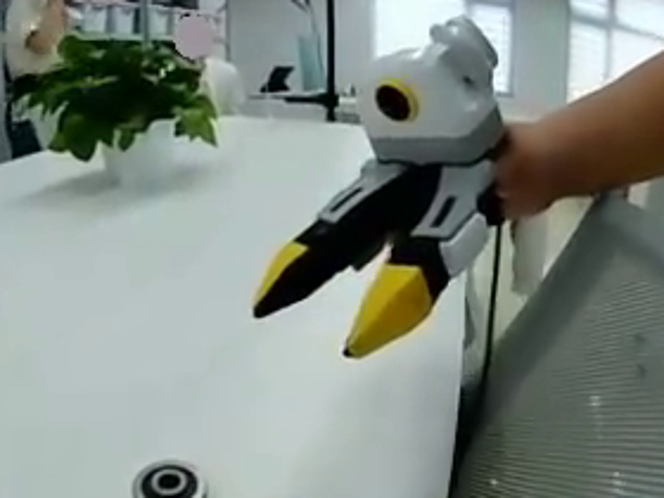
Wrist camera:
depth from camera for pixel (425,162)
292 millimetres
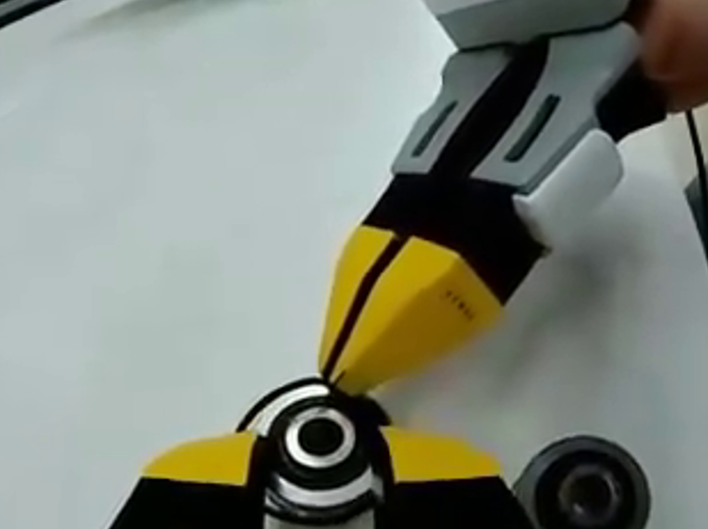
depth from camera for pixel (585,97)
113 millimetres
